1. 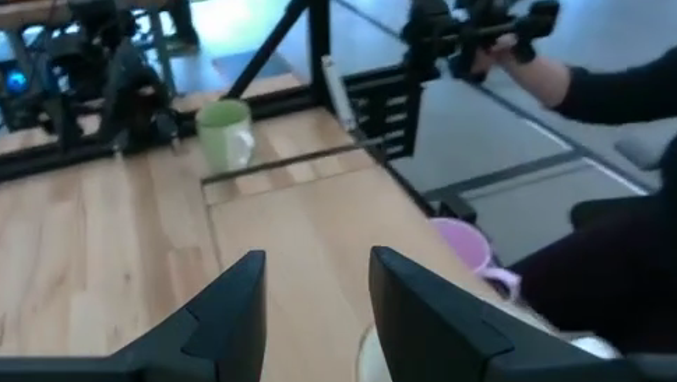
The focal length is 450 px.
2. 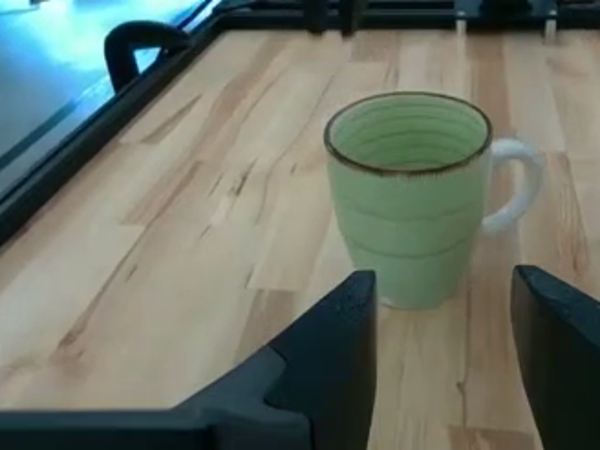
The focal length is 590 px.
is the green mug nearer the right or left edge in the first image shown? left
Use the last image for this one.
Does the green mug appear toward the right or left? right
